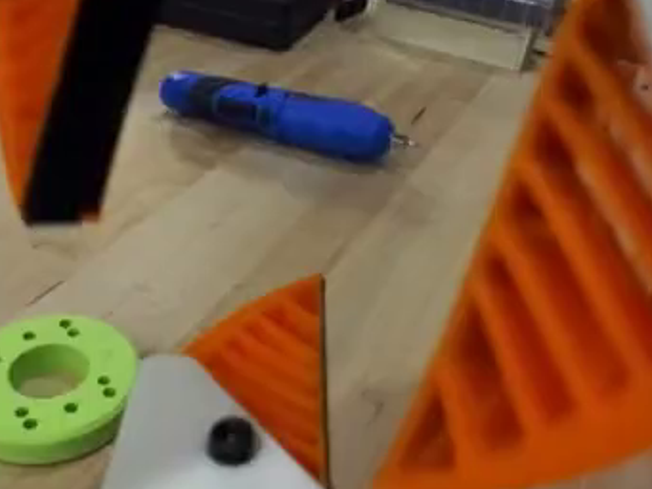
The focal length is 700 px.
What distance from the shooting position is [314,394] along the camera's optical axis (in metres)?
0.145

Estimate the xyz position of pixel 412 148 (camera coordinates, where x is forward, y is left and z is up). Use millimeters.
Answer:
(638, -78, 87)

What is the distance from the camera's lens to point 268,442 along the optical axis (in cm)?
10.4

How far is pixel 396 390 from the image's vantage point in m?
0.389

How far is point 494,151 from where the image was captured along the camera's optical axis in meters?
0.654

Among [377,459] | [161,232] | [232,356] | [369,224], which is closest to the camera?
[232,356]

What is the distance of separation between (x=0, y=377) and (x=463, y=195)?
0.379 meters

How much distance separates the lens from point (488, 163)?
63.4 cm

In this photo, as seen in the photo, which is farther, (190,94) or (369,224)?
(190,94)

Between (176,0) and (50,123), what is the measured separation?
2.236ft

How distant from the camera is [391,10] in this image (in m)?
0.856

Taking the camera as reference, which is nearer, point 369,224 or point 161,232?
point 161,232

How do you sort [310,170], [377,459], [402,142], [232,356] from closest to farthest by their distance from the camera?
[232,356] < [377,459] < [310,170] < [402,142]

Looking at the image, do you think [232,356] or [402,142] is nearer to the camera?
[232,356]

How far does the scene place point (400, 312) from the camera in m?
0.446

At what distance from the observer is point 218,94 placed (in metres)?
0.606

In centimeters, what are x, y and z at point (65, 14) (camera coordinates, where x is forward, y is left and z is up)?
(16.2, 5.9, 5.3)

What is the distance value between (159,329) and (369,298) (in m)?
0.136

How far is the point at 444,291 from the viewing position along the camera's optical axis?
468 millimetres

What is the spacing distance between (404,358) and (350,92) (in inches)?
15.32

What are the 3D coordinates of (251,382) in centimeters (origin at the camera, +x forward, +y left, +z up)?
(14.3, 1.5, -2.9)

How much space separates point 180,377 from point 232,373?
0.096 ft

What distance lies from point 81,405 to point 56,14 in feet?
0.713
